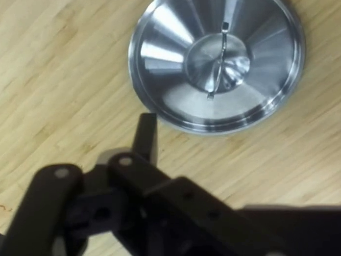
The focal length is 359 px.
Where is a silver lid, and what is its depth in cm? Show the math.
Pixel: (190, 100)
Opposite edges: (147, 7), (286, 97)
Size in the image = √((286 − 147)² + (97 − 7)²) = 166 px
Real size ≈ 11.7 cm
Depth = focal length × real size / size in the image = 359 × 11.7 / 166 = 25.3 cm
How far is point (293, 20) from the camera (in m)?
0.232
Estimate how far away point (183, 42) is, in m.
0.234
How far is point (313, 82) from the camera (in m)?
0.263
